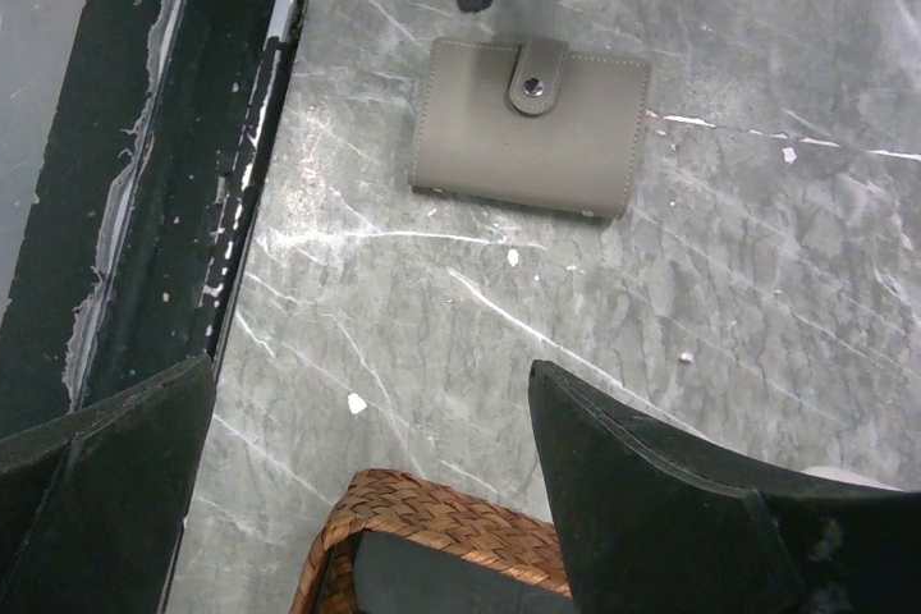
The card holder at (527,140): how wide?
~10.2 cm
